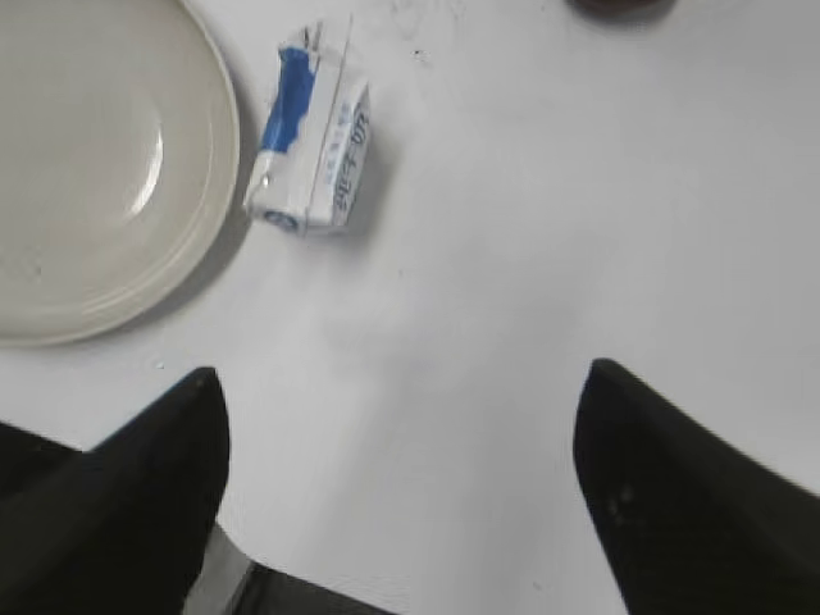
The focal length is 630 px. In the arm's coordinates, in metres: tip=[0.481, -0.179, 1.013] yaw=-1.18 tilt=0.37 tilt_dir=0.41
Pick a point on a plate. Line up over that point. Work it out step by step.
Plate: at (206, 218)
Going straight down, the gripper lands at: (401, 306)
Error right in the image ≈ -0.101 m
Error up in the image ≈ 0.048 m
Image right, in the arm's axes = (cos(yaw), sin(yaw)) = (cos(-1.18), sin(-1.18)) = (0.381, -0.925)
Image up, in the arm's axes = (-sin(yaw), cos(yaw)) = (0.925, 0.381)
Move = error right × image right + error up × image up = -0.101 × (0.381, -0.925) + 0.048 × (0.925, 0.381) = (0.006, 0.112) m
Goal = tip + move = (0.481, -0.179) + (0.006, 0.112) = (0.487, -0.067) m
Length of the move = √(0.006² + 0.112²) = 0.112 m
Lined up before the move (within 0.02 m)? 0.112 ≥ 0.02, so no
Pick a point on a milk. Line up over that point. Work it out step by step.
Milk: at (310, 144)
Going straight down, the gripper lands at: (401, 306)
Error right in the image ≈ -0.036 m
Error up in the image ≈ 0.073 m
Image right, in the arm's axes = (cos(yaw), sin(yaw)) = (cos(-1.18), sin(-1.18)) = (0.381, -0.925)
Image up, in the arm's axes = (-sin(yaw), cos(yaw)) = (0.925, 0.381)
Move = error right × image right + error up × image up = -0.036 × (0.381, -0.925) + 0.073 × (0.925, 0.381) = (0.054, 0.061) m
Goal = tip + move = (0.481, -0.179) + (0.054, 0.061) = (0.535, -0.118) m
Length of the move = √(0.054² + 0.061²) = 0.081 m
Lined up before the move (within 0.02 m)? 0.081 ≥ 0.02, so no
